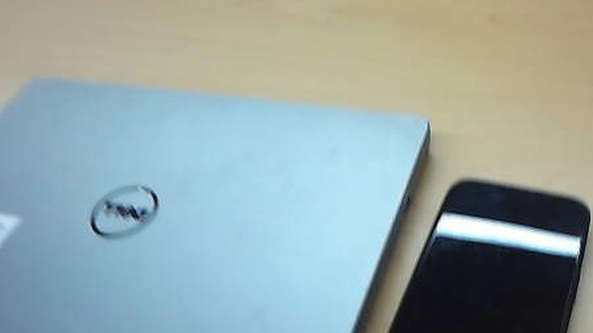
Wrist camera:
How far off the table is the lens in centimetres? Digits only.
26.6
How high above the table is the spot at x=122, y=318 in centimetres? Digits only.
2.0
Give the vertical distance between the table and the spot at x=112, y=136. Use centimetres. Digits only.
2.2
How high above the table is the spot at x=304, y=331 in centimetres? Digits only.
2.0
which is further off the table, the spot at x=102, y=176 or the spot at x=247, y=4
spot at x=102, y=176
